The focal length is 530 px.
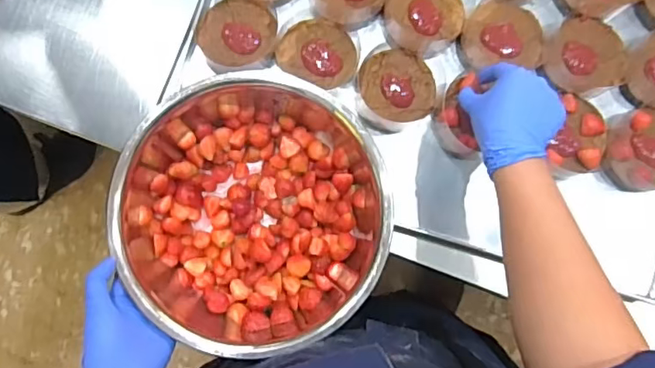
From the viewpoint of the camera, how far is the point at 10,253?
1.268m

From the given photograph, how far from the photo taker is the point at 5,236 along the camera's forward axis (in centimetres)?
126.9

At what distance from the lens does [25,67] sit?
2.060 ft

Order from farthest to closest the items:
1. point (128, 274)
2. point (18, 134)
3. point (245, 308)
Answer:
1. point (18, 134)
2. point (245, 308)
3. point (128, 274)

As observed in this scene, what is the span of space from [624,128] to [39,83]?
2.288 feet

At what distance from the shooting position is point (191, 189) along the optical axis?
588mm

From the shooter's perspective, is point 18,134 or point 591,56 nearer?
point 591,56

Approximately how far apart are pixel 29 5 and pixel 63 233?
2.654 feet

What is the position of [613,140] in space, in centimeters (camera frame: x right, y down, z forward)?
(32.7, -5.1, 63.9)

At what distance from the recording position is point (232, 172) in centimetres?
60.0

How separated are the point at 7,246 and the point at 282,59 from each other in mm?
1026

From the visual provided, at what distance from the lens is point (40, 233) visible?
1.286 m

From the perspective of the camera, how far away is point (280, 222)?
595 millimetres

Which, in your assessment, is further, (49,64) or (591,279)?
(49,64)

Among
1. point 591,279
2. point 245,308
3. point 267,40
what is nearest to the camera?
point 591,279

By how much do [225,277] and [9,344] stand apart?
1008 mm

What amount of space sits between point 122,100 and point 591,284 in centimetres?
53.2

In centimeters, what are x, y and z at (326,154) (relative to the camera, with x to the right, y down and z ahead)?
(-0.2, -3.3, 58.5)

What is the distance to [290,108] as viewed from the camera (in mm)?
594

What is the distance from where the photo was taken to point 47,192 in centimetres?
125.8

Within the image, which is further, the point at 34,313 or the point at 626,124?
the point at 34,313

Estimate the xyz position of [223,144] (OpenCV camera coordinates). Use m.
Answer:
(-0.117, -0.045, 0.589)

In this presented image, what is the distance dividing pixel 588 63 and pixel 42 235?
1.236 meters
